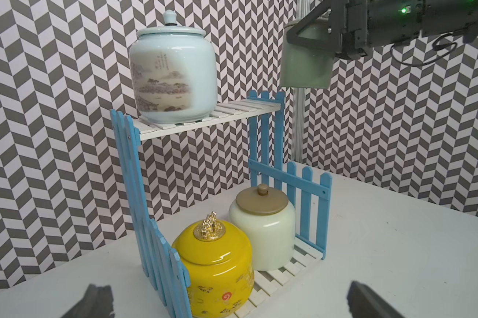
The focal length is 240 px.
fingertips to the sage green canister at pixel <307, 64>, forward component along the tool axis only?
0.312m.

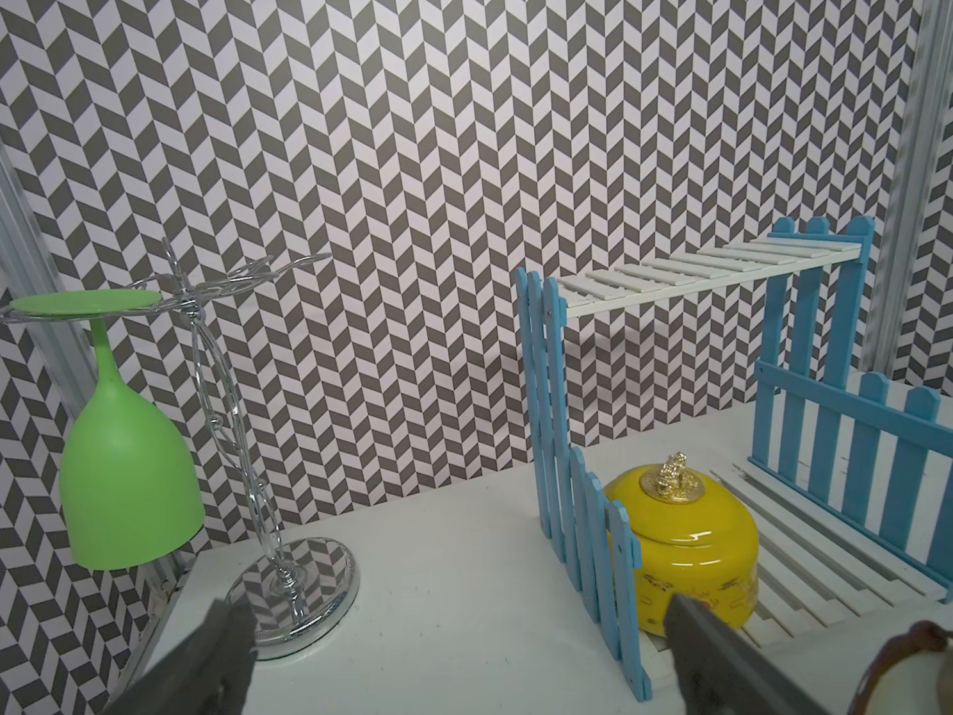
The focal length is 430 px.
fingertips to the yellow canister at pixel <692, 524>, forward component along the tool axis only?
0.190m.

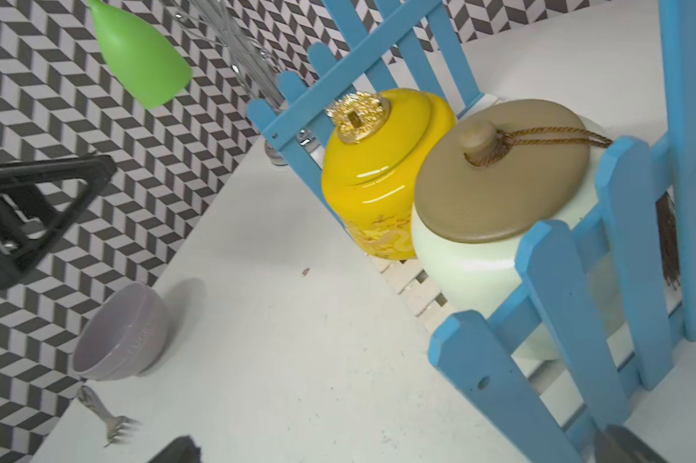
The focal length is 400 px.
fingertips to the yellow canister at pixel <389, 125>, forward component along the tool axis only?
0.239m.

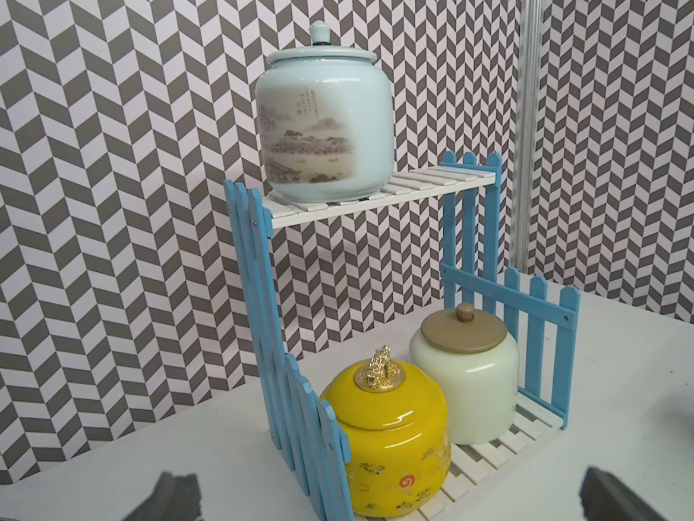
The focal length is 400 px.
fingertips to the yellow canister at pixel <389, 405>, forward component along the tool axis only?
0.203m.

